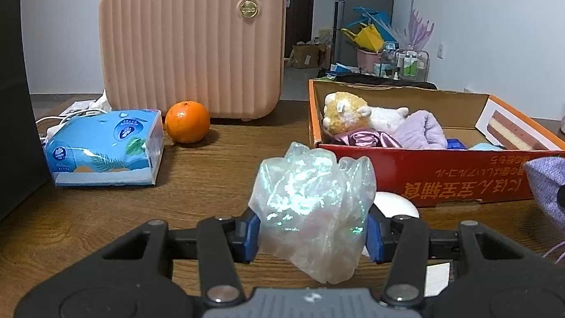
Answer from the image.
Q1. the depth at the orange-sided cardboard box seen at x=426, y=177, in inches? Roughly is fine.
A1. 11 inches

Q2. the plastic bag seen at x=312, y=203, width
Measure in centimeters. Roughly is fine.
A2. 5 centimeters

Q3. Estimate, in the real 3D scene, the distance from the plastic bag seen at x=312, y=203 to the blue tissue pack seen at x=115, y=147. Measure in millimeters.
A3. 260 millimeters

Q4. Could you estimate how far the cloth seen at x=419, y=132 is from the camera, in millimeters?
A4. 326 millimeters

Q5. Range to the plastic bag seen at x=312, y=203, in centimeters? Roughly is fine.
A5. 12 centimeters

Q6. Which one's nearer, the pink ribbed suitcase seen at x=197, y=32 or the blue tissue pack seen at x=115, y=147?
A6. the blue tissue pack

